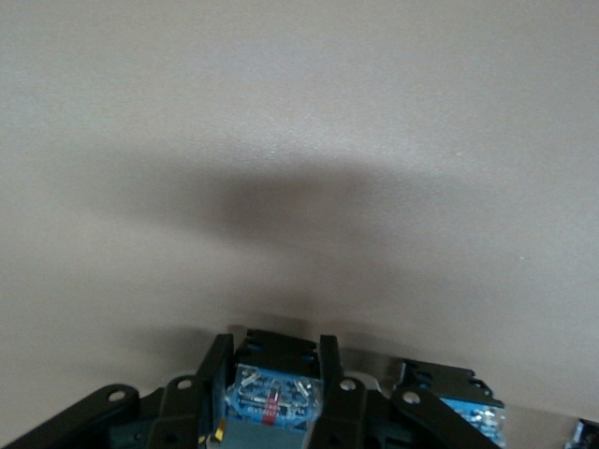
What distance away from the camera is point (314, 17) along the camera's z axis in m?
0.146

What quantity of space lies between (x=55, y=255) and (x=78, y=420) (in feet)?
0.300

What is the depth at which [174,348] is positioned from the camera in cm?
16.9

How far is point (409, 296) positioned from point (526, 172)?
0.073 metres

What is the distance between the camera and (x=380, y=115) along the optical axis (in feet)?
0.495

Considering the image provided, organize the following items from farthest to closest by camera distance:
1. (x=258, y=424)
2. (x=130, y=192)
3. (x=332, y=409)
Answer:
(x=130, y=192), (x=258, y=424), (x=332, y=409)

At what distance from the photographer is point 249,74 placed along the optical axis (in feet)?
0.492

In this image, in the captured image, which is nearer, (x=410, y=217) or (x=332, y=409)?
(x=332, y=409)

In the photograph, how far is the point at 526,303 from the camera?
0.161 m

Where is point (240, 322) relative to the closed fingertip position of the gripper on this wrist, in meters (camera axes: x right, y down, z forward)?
(-0.018, -0.016, 0.002)

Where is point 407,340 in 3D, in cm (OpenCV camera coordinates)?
(4.8, 5.3, 16.5)

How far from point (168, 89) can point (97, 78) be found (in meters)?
0.031

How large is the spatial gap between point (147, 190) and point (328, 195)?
79mm

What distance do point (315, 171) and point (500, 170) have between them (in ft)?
0.257

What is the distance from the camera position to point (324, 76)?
14.9 cm

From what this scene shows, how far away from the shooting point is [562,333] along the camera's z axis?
0.162 m

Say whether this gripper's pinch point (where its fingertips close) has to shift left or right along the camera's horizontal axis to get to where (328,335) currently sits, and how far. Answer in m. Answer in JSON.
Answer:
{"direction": "right", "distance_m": 0.023}

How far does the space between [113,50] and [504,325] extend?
20.8cm

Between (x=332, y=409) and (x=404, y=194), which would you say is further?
(x=404, y=194)

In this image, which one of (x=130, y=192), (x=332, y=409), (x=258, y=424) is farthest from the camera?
(x=130, y=192)

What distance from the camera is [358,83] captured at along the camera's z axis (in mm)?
149

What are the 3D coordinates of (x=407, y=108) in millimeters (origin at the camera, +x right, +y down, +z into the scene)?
(44, -49, 150)

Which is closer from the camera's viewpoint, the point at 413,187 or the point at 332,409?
the point at 332,409

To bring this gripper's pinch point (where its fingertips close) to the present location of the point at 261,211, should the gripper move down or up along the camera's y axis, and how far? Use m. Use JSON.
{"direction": "up", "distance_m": 0.066}

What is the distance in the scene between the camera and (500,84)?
148 millimetres

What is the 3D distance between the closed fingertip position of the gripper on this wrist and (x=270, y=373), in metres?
0.027

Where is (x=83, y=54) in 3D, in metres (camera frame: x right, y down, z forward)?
(-0.092, -0.072, 0.151)
